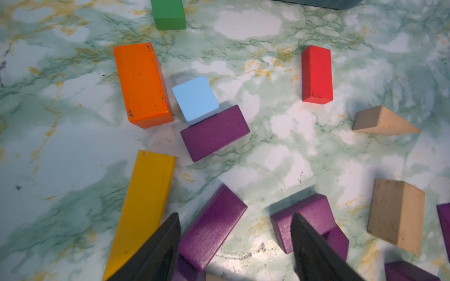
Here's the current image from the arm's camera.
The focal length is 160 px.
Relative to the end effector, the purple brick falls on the left.
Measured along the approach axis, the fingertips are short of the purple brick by 2.2 centimeters.
